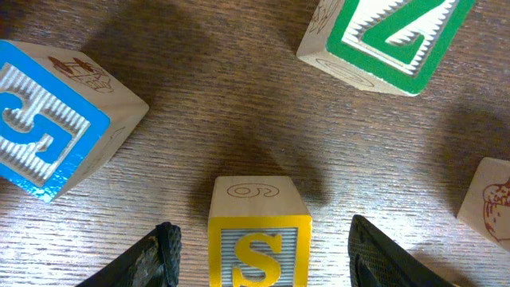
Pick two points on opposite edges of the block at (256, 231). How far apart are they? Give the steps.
Physical size ≈ 2.9 cm
Opposite edges: (209, 231), (311, 231)
Apparent size = 311 − 209 = 102 px
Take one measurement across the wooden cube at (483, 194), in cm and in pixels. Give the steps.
Physical size ≈ 3.0 cm
Opposite edges: (483, 159), (483, 235)
Apparent size = 235 − 159 = 76 px
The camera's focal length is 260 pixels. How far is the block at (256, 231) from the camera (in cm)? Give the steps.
Depth = focal length × physical size ÷ apparent size = 260 × 2.9 ÷ 102 = 7.4 cm
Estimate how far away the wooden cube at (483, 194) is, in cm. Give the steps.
Depth = focal length × physical size ÷ apparent size = 260 × 3.0 ÷ 76 = 10.3 cm
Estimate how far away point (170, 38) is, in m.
0.088
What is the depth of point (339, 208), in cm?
10.8
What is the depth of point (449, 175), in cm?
10.8
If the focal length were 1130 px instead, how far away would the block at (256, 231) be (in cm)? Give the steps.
Depth = focal length × physical size ÷ apparent size = 1130 × 2.9 ÷ 102 = 32.1 cm
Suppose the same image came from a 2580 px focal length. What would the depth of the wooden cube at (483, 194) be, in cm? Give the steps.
Depth = focal length × physical size ÷ apparent size = 2580 × 3.0 ÷ 76 = 101.8 cm
